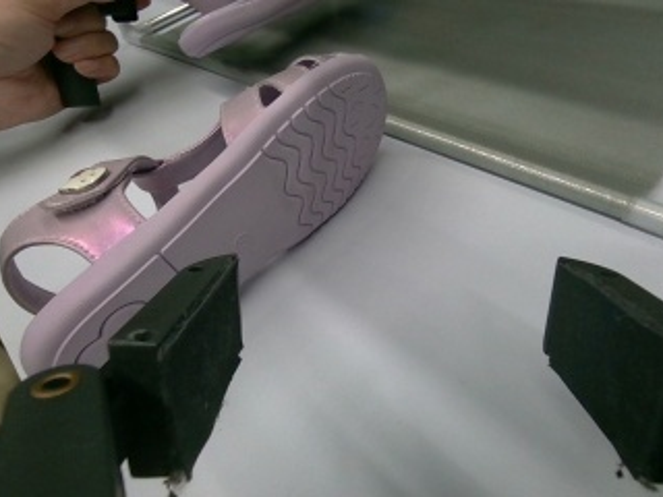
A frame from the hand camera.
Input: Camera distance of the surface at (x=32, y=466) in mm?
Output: about 50 mm
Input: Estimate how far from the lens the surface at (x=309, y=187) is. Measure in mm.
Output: about 186 mm
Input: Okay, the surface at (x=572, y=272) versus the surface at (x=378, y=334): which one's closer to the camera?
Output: the surface at (x=572, y=272)
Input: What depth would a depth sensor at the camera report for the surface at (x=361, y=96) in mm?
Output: about 189 mm
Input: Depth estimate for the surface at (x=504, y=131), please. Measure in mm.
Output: about 229 mm
